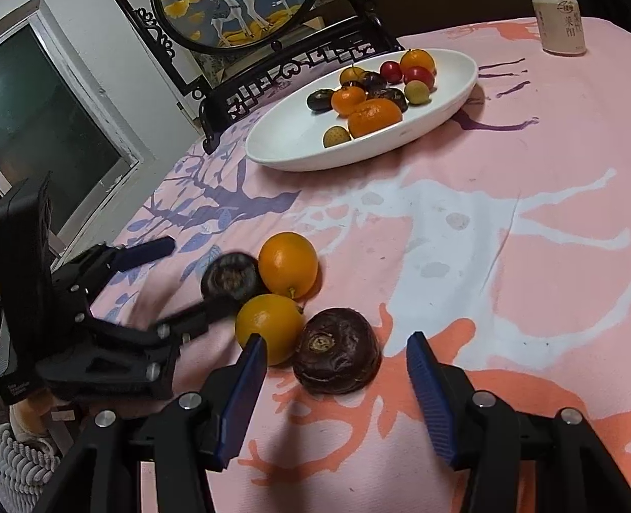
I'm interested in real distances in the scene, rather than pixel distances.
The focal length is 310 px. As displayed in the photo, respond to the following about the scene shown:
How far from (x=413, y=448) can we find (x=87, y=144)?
1580 mm

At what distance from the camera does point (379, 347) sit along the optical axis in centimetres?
14.0

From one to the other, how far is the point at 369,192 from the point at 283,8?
43.6cm

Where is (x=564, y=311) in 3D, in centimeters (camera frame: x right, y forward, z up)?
(10.6, 10.1, -2.3)

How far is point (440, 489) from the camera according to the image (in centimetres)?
8.4

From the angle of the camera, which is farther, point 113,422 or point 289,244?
point 289,244

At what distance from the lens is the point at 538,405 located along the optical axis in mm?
85

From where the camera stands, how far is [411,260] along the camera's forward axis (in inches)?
6.47

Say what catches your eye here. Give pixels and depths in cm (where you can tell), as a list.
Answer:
- white oval plate [293,142]: 33.4 cm
- drink can [559,21]

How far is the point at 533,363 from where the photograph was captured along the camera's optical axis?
0.317ft

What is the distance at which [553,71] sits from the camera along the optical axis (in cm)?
21.6

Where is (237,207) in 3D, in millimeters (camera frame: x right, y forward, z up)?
(-78, 305, 49)

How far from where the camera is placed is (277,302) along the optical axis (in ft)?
0.50

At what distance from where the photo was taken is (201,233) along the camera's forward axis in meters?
0.30

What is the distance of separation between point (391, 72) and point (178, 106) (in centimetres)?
135.9

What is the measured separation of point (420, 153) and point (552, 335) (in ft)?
0.55

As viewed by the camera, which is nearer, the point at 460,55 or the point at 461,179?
the point at 461,179

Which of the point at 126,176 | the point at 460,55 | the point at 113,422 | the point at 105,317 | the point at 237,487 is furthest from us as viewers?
the point at 126,176
